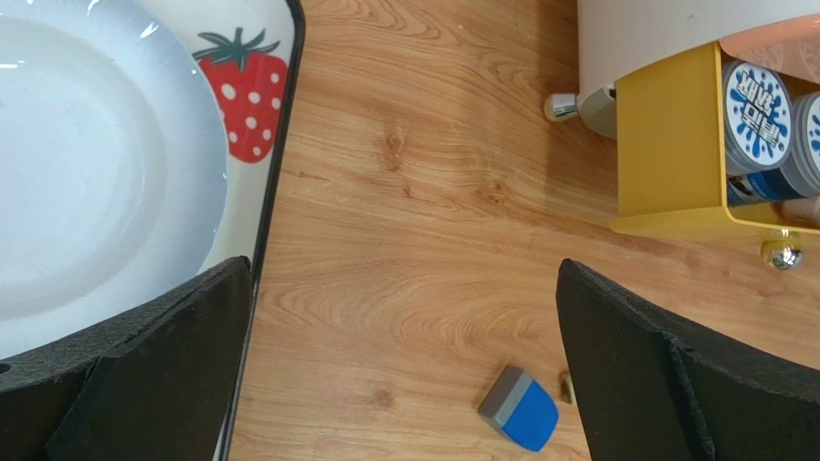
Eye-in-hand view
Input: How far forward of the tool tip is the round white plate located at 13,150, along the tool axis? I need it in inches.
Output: Roughly 5 in
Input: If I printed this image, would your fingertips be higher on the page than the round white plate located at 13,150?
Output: No
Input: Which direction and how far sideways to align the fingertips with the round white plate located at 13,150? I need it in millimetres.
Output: Left by 203 mm
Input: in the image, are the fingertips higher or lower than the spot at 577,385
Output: Higher
